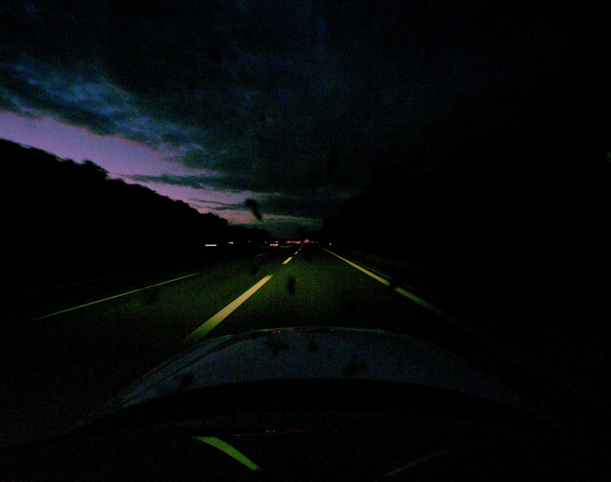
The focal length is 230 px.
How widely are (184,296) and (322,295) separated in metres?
3.98

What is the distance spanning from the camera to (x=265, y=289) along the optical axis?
7369 mm

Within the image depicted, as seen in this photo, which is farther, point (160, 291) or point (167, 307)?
point (160, 291)

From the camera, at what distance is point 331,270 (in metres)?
11.8

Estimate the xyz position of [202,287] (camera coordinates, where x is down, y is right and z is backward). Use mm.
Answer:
(1624, -3703, -7896)

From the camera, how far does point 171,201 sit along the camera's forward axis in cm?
6599

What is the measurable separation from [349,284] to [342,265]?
254 inches

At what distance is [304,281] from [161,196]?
7045cm

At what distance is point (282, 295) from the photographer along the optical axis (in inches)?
256

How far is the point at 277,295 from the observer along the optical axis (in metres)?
6.52

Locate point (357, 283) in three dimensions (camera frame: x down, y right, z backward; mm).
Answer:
(1537, 1686, -8095)

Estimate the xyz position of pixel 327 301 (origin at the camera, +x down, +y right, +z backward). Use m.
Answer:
(1.54, 0.45, -5.77)

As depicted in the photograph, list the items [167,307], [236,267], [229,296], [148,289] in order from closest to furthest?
[167,307] → [229,296] → [148,289] → [236,267]

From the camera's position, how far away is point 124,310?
17.5ft

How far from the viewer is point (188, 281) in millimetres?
9143

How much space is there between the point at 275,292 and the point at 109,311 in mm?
3890

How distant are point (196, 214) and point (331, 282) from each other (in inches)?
3257

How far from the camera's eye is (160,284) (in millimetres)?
8648

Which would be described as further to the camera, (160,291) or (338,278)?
(338,278)

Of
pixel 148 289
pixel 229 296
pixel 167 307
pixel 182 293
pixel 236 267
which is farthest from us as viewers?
pixel 236 267

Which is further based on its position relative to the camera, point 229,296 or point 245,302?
point 229,296

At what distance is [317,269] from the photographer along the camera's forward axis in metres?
12.3

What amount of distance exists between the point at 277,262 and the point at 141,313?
11840 mm
